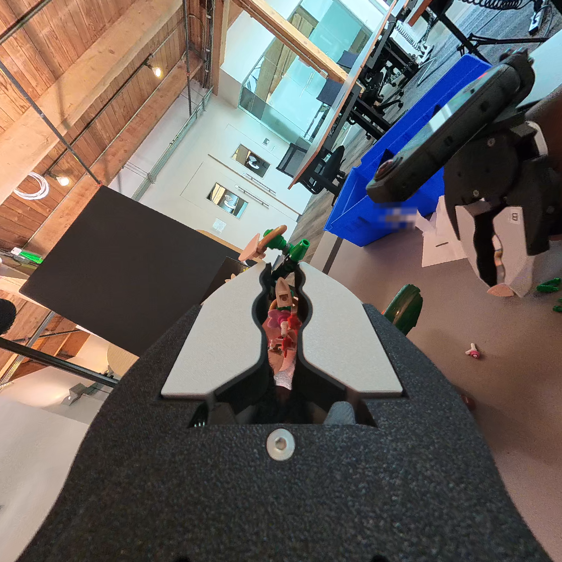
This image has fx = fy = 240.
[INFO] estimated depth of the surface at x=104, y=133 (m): 3.556
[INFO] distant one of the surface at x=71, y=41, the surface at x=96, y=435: surface at x=71, y=41
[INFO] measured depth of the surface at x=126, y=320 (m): 0.482
